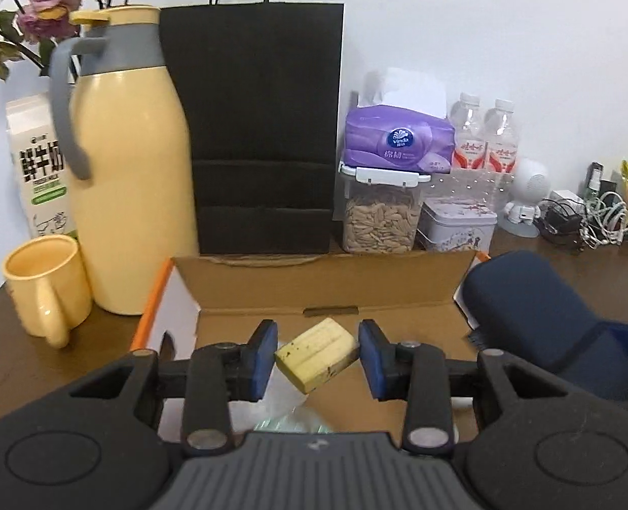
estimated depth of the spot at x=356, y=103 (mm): 533
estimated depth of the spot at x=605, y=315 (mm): 391
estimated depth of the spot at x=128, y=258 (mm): 342
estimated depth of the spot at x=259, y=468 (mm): 54
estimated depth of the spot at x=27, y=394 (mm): 254
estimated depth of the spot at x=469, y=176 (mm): 552
